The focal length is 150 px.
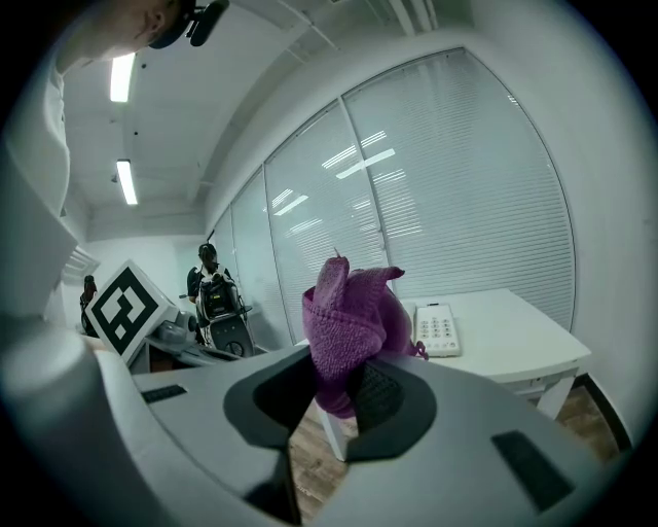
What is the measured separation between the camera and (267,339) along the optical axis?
1855mm

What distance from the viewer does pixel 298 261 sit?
132.1 centimetres

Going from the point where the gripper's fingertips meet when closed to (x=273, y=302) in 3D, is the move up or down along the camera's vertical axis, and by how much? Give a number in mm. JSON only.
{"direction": "down", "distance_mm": 352}

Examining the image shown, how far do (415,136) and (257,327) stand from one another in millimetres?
2582

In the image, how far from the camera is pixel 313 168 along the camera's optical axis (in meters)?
1.126

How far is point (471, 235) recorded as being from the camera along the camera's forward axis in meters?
0.592

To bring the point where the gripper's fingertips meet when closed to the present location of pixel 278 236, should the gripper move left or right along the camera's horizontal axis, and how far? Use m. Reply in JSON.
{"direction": "left", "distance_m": 0.489}

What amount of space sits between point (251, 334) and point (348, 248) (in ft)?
7.023

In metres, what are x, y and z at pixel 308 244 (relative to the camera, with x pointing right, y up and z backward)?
(-0.160, 0.166, -1.228)

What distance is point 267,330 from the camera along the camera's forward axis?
1.817 m

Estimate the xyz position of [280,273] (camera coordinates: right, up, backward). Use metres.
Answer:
(-0.483, -0.080, -1.497)

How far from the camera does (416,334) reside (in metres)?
0.346

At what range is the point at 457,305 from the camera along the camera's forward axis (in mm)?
540

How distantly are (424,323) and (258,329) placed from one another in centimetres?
218.1

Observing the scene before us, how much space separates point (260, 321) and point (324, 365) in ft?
7.055

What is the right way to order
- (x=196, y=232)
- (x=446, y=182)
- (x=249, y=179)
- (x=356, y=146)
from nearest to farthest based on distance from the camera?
(x=446, y=182) < (x=356, y=146) < (x=249, y=179) < (x=196, y=232)

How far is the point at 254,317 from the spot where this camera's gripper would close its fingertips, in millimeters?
2267

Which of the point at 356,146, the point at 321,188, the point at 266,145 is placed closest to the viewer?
the point at 356,146

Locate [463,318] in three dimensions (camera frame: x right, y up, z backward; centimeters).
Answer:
(45.7, -18.2, -41.4)

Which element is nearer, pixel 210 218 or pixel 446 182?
pixel 446 182

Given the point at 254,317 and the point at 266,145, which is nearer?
the point at 266,145

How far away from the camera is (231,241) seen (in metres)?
2.242

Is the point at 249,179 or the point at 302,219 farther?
the point at 249,179

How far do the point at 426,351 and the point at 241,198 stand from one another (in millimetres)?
2486

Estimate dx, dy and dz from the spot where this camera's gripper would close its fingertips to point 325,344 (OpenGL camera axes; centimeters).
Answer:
(0.5, 0.8, 2.4)

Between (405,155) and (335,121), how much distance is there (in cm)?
66.5

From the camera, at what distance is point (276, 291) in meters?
1.572
